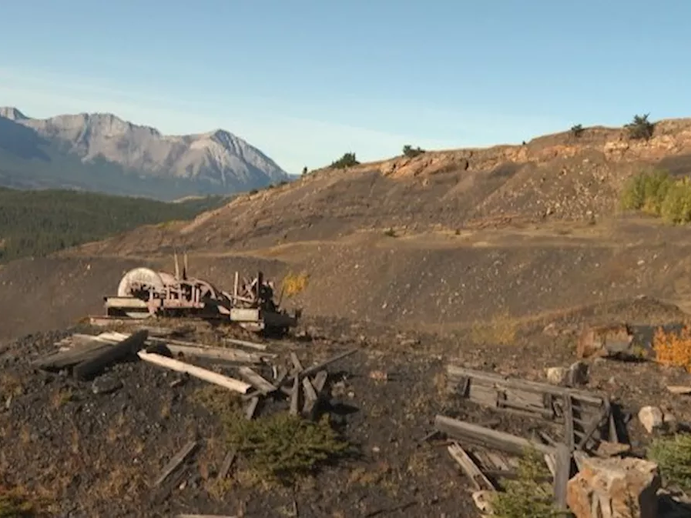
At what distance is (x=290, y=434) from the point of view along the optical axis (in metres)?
13.6

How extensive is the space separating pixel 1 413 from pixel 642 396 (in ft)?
44.9

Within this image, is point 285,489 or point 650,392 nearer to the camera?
point 285,489

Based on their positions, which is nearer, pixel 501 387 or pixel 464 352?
pixel 501 387

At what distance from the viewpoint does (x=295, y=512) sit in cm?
1213

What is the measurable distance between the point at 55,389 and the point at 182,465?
11.6 feet

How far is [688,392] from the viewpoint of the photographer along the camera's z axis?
61.4 feet

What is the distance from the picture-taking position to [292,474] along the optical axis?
12978 mm

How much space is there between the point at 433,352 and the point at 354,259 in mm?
46160

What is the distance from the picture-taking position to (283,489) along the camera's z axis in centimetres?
1273

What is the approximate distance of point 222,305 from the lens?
23.2 metres

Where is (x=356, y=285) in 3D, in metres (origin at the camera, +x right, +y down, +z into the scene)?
(0.94, 2.23, 65.49)

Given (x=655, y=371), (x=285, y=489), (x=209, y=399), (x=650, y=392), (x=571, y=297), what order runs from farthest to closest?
(x=571, y=297) → (x=655, y=371) → (x=650, y=392) → (x=209, y=399) → (x=285, y=489)

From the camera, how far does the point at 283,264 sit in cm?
7565

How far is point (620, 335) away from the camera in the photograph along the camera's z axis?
26.8 m

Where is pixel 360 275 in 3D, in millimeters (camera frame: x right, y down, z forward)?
(1352, 1468, 66531)

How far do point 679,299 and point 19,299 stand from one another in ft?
211

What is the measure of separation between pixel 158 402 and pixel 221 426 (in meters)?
1.52

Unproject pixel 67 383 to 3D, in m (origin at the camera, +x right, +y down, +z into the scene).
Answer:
(-5.44, 2.45, 15.41)

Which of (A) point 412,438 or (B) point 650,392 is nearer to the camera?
(A) point 412,438

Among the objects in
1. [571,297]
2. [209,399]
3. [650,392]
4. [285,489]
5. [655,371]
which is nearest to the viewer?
[285,489]

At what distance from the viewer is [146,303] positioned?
74.8 ft

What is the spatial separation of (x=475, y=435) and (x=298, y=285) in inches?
2203
